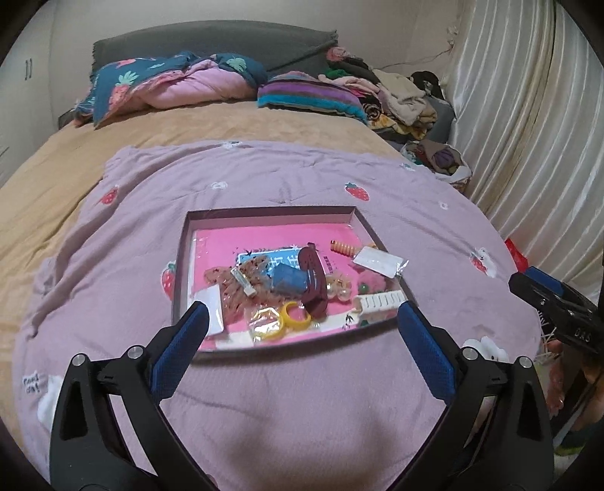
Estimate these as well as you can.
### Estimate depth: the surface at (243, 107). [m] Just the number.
1.001

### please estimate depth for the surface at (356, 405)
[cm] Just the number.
21.2

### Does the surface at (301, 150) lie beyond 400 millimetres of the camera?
Yes.

